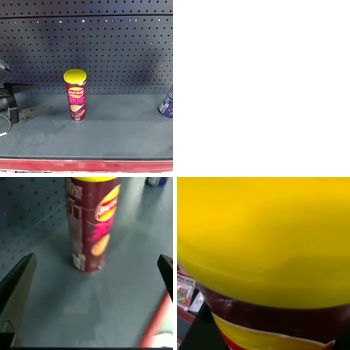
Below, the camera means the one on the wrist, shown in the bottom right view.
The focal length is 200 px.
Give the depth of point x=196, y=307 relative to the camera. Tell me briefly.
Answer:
0.733 meters, roughly.
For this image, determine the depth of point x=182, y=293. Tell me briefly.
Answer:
It's about 0.757 meters away.
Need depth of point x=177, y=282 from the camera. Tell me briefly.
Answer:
That's 0.774 meters.
